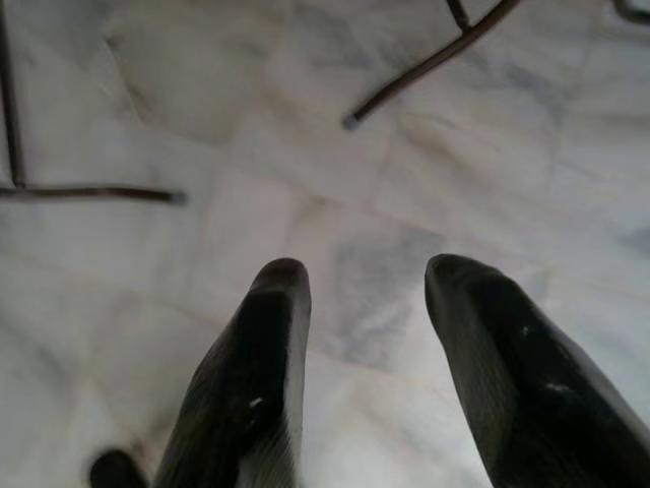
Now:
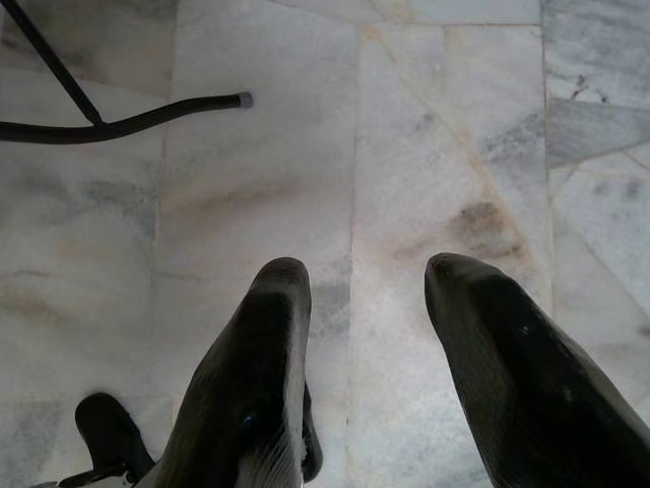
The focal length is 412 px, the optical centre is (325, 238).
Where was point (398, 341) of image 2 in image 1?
[408, 429]
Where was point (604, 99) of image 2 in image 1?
out of view
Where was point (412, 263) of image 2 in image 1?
[444, 360]
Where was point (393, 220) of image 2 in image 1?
hidden
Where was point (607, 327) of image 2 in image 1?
out of view
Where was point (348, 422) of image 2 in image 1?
out of view
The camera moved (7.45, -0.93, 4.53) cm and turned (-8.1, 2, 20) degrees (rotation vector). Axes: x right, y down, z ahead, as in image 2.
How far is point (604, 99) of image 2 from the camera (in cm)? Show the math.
Match in image 1: out of view, so can't triangulate
Depth ≈ 71.8 cm
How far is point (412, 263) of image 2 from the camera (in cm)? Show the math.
Match in image 1: (444, 360)
Lens distortion: small
With the camera's turn undone = (444, 360) rotated by (8.1, -2, -20) degrees = (450, 256)
Shift in x = 450 − 412 = 38 px
Pixels from centre = 450 − 325 = 125 px
Depth = (focal length × move right − pixels from centre × move ahead) ÷ shift = (412 × 7.45 − 125 × 4.53) ÷ 38 = (3069.4 − 566.25) ÷ 38 = 2503.15 ÷ 38 = 65.9 cm
